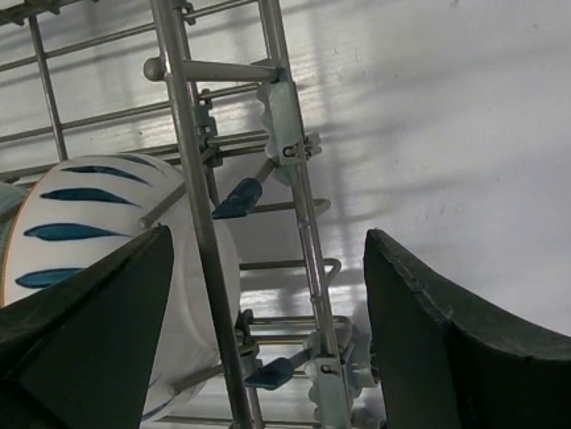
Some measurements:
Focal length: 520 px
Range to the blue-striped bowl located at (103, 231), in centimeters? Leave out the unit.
17.2
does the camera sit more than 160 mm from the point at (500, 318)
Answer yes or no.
No
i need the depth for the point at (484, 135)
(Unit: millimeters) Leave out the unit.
241
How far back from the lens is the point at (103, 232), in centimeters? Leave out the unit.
17.2
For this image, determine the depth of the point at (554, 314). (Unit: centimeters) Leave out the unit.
24.9
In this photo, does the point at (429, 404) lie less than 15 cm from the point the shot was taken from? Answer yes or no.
Yes
